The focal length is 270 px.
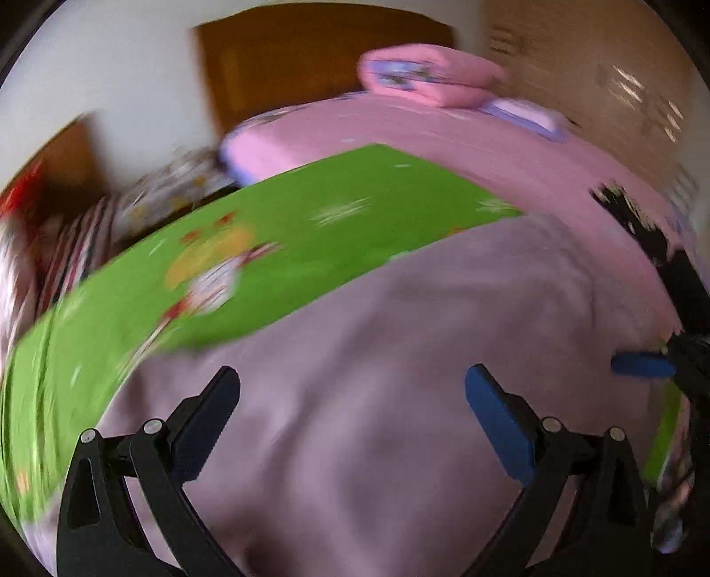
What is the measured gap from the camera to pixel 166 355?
159 mm

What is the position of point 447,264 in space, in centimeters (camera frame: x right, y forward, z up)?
(7.1, 19.7, 2.1)

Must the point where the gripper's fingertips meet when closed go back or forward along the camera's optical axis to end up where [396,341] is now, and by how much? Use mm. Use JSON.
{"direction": "forward", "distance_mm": 36}

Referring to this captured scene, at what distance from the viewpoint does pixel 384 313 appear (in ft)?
0.588

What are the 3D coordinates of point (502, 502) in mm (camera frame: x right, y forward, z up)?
(81, 99, -114)

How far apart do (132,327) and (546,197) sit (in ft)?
2.450

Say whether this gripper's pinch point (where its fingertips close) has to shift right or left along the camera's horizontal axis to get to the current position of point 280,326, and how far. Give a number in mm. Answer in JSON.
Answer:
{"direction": "left", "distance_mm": 48}

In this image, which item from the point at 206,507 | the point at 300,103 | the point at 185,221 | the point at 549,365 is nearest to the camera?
the point at 206,507

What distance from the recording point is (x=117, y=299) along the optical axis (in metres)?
0.227

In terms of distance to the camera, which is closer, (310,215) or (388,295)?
(388,295)

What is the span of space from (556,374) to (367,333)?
13.4 cm

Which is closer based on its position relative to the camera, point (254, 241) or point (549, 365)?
point (549, 365)

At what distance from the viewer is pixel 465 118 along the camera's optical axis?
2.854 feet

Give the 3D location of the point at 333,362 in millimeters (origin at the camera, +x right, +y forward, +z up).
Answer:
(-12, 160, -42)

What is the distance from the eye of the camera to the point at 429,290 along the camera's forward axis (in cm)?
18.6

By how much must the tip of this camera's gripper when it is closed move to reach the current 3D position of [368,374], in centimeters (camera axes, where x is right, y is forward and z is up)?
(0.9, 2.4, -1.3)

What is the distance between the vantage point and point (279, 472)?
0.398 feet

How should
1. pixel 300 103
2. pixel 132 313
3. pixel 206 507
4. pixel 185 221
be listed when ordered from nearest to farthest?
1. pixel 206 507
2. pixel 132 313
3. pixel 185 221
4. pixel 300 103

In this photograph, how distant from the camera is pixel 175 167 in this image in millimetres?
947

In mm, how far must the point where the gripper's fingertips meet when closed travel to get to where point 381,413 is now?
36

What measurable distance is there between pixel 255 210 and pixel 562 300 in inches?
13.22

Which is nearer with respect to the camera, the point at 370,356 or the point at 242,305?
the point at 370,356

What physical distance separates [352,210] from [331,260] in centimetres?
8.4

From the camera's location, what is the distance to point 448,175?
350 mm

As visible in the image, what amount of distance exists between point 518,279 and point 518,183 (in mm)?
477

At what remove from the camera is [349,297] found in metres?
0.187

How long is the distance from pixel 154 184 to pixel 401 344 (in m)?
1.253
